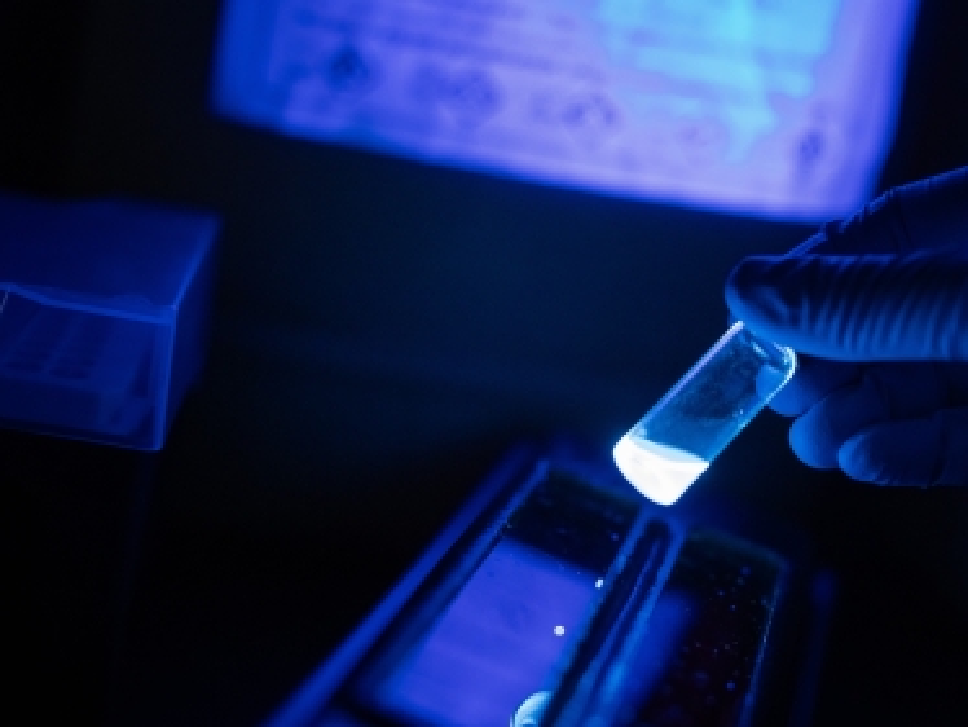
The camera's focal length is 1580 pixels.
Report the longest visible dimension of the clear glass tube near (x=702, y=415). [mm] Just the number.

43

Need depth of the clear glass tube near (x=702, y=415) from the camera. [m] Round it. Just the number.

0.34

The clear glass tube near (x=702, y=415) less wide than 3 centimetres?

Yes

